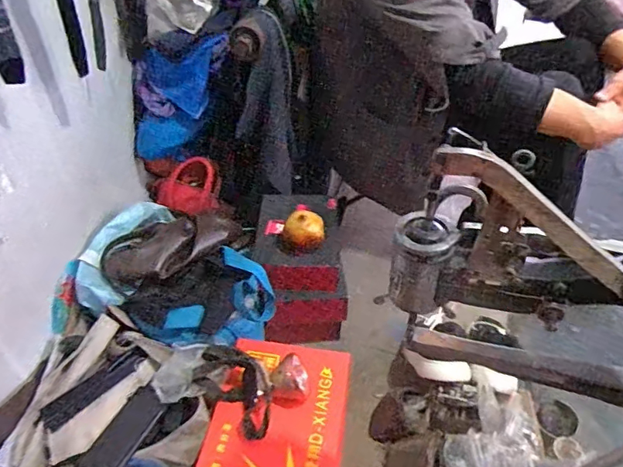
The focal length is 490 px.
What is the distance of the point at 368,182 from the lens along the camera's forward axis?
999mm

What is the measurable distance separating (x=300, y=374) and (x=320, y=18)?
2.251 feet

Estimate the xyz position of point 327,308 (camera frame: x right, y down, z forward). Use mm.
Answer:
(31, 145, 950)

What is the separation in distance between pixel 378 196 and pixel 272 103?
0.282 meters

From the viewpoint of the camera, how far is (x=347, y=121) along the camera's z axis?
98.3 centimetres

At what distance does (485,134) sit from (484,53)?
5.24 inches

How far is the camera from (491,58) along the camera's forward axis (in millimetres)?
793

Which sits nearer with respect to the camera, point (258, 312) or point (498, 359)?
point (498, 359)

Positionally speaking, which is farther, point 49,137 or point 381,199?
point 381,199

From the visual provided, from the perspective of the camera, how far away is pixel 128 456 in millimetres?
735

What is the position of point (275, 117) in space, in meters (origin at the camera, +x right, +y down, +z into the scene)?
(-0.072, -0.234, 0.996)

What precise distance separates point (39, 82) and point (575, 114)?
0.850 meters

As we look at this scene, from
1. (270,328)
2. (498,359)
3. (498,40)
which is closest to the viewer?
(498,359)

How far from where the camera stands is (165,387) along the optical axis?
2.600 ft

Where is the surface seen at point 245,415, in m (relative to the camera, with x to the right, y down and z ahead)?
(-0.102, 0.281, 0.757)

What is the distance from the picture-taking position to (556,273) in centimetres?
44.4

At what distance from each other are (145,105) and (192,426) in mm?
623

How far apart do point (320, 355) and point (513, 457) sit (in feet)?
1.088

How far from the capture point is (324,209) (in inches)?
39.48

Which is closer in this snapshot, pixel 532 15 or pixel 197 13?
pixel 197 13

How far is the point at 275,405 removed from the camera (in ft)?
2.499

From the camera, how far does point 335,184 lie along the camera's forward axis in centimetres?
101.5

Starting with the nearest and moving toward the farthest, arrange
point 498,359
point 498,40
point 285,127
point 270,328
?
point 498,359 → point 498,40 → point 270,328 → point 285,127
